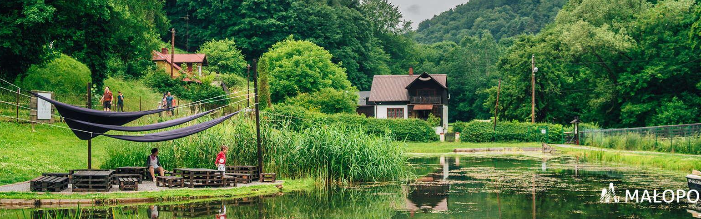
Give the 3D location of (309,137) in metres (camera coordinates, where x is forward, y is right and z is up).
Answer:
(19.80, -1.24, -0.86)

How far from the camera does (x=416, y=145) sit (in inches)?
1718

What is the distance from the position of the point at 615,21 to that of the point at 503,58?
13.1 metres

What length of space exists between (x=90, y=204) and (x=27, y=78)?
2013 centimetres

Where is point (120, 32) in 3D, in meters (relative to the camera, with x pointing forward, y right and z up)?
(31.43, -11.00, 3.66)

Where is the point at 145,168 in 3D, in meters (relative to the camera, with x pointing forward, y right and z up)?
(18.17, -5.69, -1.65)

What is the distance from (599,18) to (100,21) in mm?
35867

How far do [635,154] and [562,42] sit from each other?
73.1 ft

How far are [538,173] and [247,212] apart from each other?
42.3ft

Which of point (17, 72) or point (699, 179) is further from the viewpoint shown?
point (17, 72)

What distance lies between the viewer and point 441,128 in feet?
195

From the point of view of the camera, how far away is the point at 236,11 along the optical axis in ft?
238

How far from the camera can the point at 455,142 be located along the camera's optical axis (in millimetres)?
46424

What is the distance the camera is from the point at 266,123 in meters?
20.6

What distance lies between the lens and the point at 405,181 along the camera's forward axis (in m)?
20.8

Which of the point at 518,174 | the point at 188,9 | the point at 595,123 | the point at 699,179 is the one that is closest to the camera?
the point at 699,179

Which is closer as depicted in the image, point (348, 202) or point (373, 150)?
point (348, 202)

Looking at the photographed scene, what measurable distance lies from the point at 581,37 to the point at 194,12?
4556 centimetres

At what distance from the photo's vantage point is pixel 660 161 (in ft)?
81.0

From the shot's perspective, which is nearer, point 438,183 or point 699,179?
point 699,179

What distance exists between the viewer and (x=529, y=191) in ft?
57.2

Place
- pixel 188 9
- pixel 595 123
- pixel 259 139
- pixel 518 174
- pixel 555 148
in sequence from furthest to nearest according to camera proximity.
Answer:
pixel 188 9 > pixel 595 123 > pixel 555 148 > pixel 518 174 > pixel 259 139

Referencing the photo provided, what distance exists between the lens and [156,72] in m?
45.2
